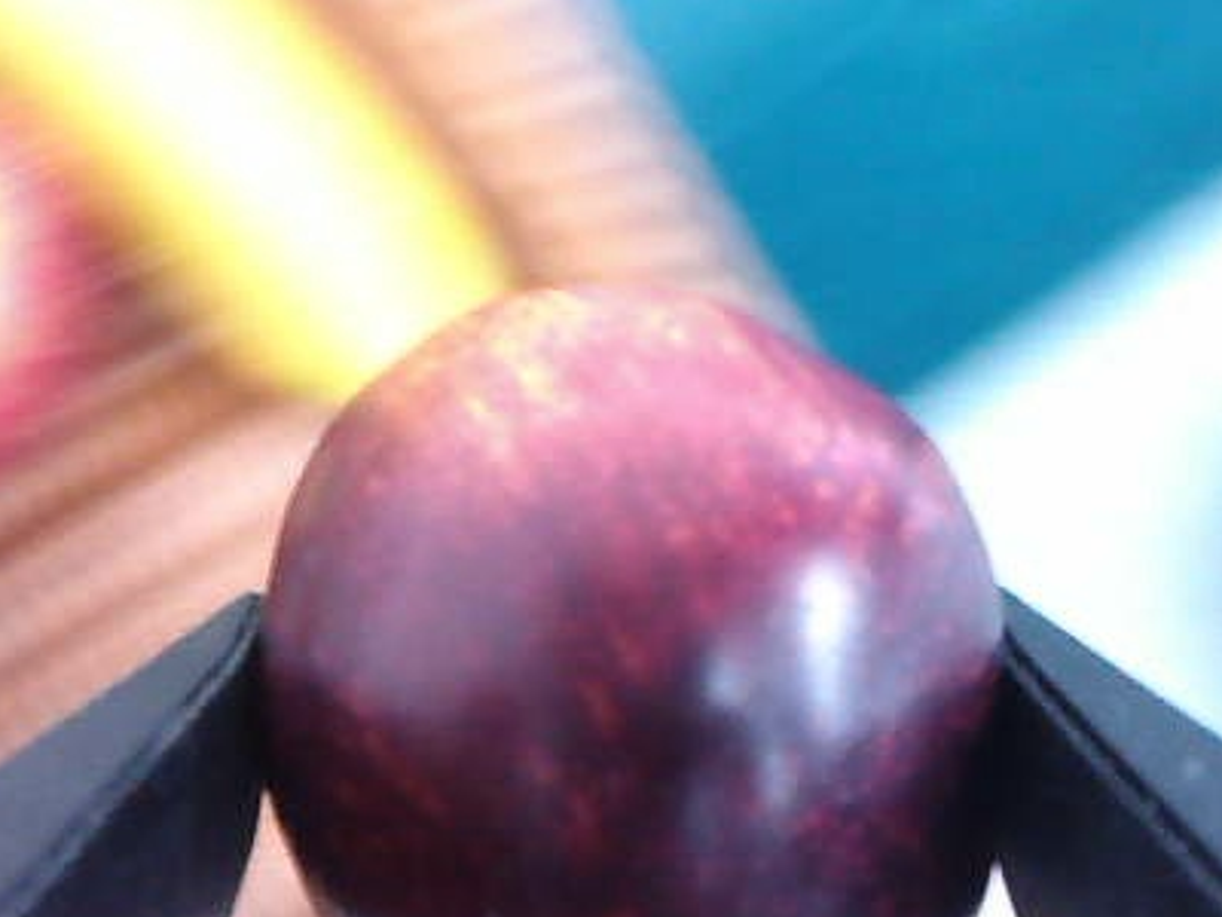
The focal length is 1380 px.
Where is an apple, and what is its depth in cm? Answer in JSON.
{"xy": [633, 612], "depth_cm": 9.8}
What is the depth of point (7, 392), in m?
0.221
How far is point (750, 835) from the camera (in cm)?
9.7
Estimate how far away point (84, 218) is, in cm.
23.9
